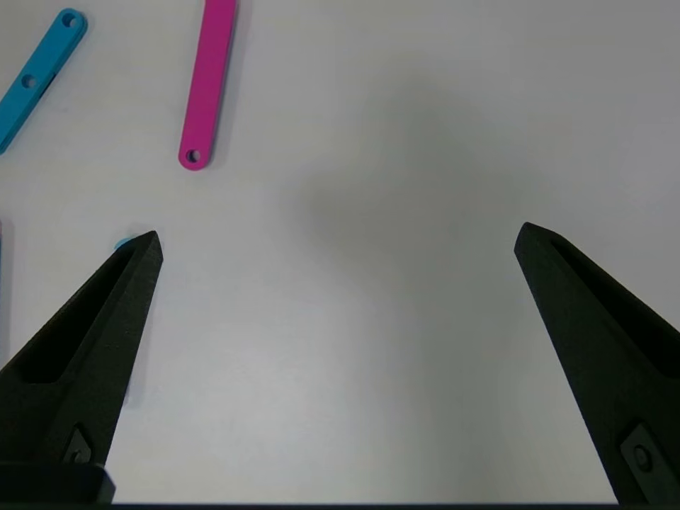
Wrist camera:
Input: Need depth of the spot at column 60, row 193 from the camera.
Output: 30.7cm
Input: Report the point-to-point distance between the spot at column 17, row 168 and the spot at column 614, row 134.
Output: 40.7cm
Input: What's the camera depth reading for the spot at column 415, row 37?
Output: 31.6cm
